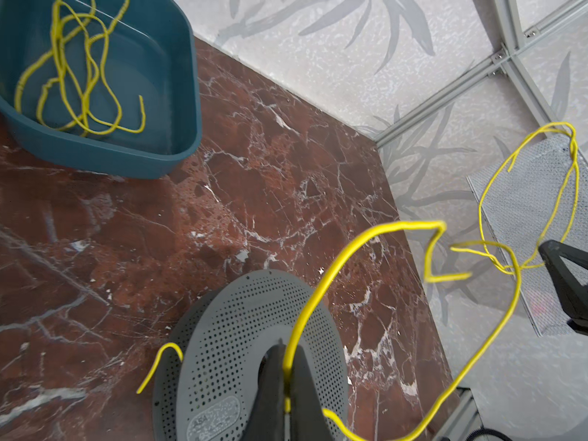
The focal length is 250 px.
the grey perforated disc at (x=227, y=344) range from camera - 21.9 centimeters
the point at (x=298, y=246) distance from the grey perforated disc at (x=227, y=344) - 21.9 centimeters
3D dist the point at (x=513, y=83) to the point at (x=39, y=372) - 97.0 centimeters
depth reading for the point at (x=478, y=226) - 67.7 centimeters
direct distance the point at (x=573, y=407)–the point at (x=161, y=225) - 85.9 centimeters
